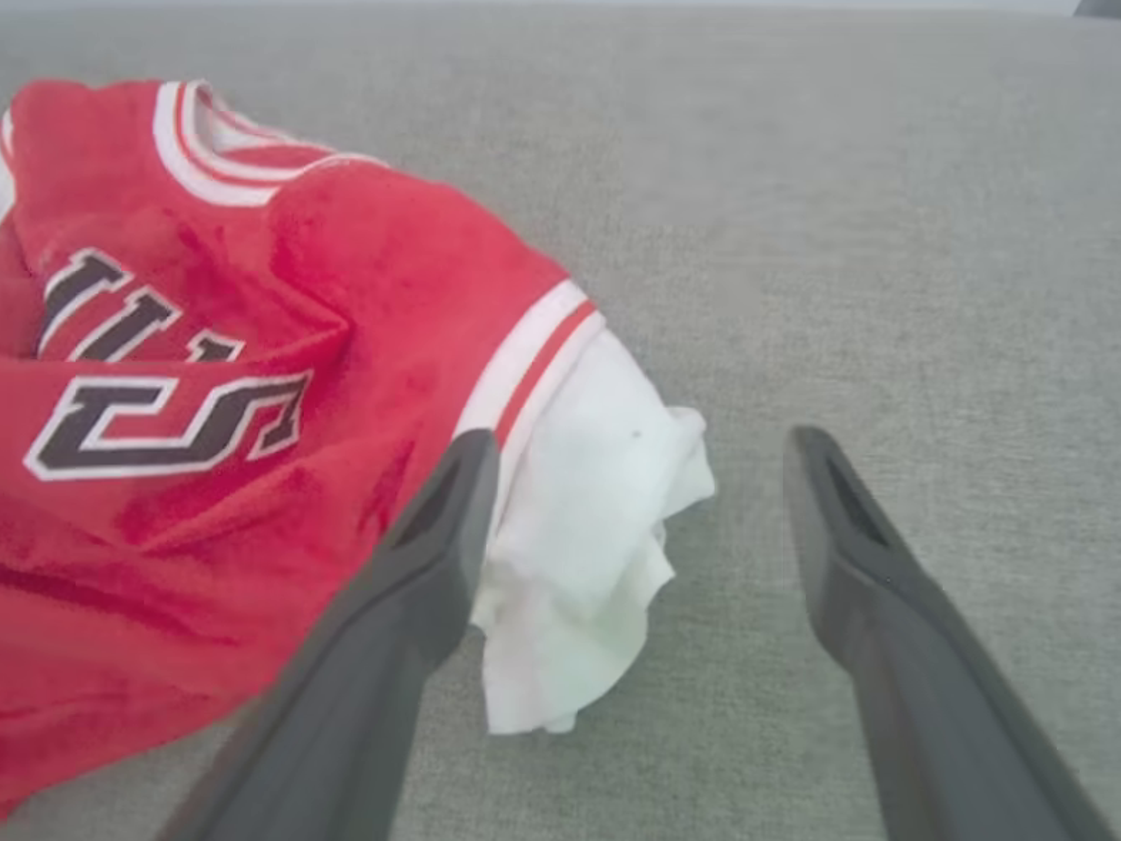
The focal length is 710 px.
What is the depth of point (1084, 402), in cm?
21.7
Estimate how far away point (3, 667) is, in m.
0.157
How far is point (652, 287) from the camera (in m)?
0.245
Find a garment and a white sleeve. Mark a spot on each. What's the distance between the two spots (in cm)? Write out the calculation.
Garment: pixel (56, 508), depth: about 15.7 cm
White sleeve: pixel (613, 472), depth: about 15.9 cm
Offset in the image plane: about 12.7 cm
Depth offset = 15.9 - 15.7 = 0.2 cm
Total distance = sqrt(offset in the image plane^2 + depth offset^2) = sqrt(12.7^2 + 0.2^2) = 12.7 cm
